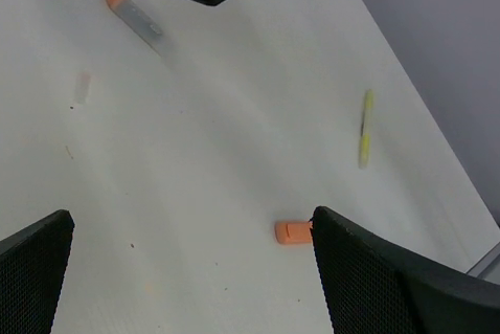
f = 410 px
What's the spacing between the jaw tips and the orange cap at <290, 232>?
The gap is 28.9 cm.
